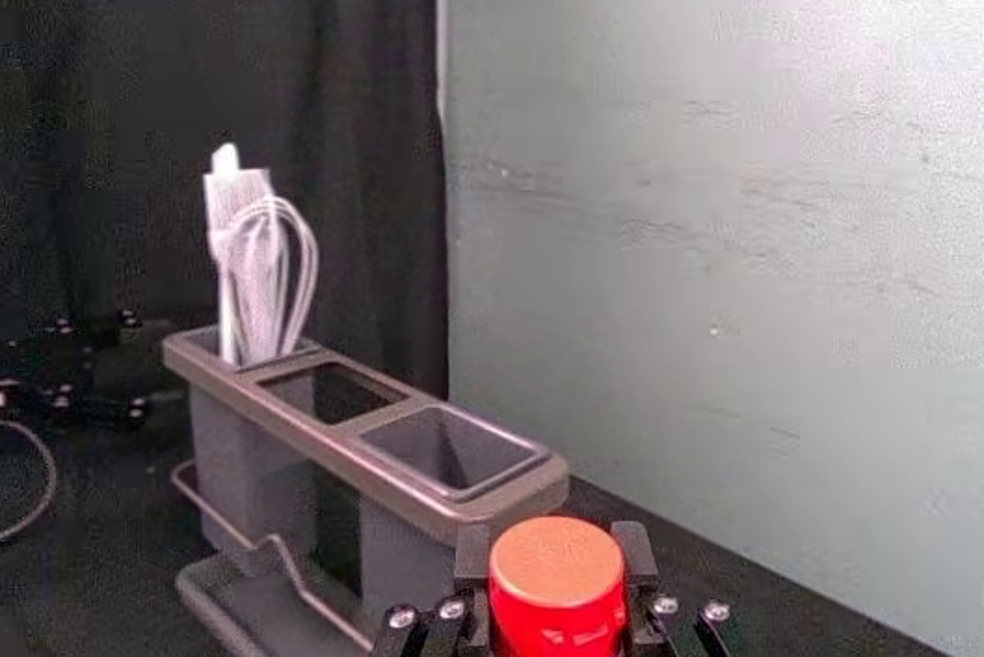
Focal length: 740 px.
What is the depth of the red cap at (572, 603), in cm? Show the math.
Actual span: about 2.5 cm
Edge pixels: (490, 603), (627, 603)
Span in pixels = 627 - 490 = 137 px
Distance = focal length * actual span / span in pixels = 740 * 2.5 / 137 = 13.5 cm
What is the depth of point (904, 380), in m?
0.666
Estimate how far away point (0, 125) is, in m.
0.764
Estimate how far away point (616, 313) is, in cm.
87.7
